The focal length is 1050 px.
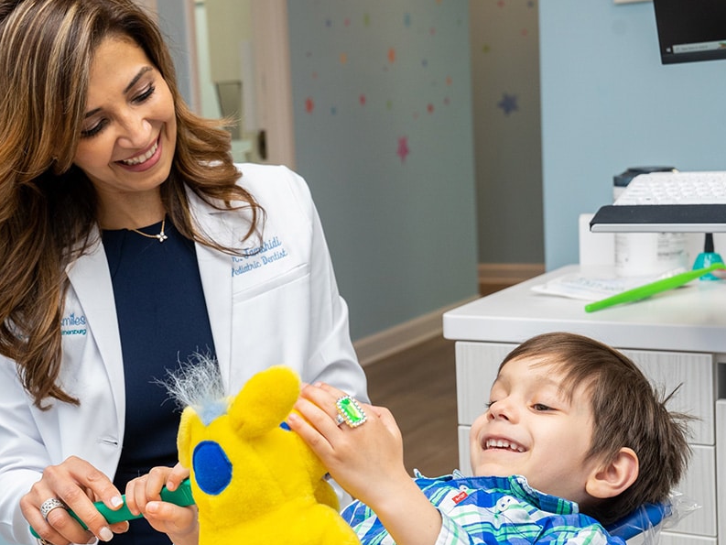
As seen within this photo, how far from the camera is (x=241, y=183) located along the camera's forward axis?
145 centimetres

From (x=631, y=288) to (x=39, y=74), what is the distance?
1.17 meters

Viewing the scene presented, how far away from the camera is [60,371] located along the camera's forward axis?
51.4 inches

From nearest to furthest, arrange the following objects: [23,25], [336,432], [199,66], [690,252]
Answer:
[336,432] < [23,25] < [690,252] < [199,66]

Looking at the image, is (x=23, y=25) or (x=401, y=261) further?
(x=401, y=261)

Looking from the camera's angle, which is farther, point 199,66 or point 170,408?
point 199,66

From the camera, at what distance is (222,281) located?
53.1 inches

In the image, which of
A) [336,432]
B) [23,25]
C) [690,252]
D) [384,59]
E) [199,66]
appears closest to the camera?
[336,432]

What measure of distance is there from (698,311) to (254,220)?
796mm

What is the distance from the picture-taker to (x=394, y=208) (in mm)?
5169

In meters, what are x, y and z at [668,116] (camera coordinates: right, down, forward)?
(0.64, -0.33, 2.24)

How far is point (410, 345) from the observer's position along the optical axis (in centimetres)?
528

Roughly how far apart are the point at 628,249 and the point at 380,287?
3.02 m

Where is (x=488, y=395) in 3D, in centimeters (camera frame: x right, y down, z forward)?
(21, 21, 180)

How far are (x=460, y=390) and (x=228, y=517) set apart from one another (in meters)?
1.04

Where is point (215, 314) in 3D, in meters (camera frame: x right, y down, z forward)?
(-0.19, 0.05, 1.34)

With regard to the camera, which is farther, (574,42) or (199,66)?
(199,66)

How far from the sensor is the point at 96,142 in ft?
3.91

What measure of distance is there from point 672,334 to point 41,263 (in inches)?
37.3

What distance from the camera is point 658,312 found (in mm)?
1753

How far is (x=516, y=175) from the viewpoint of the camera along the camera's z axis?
647cm

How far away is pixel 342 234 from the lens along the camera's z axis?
477 cm

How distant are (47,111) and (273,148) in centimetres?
334
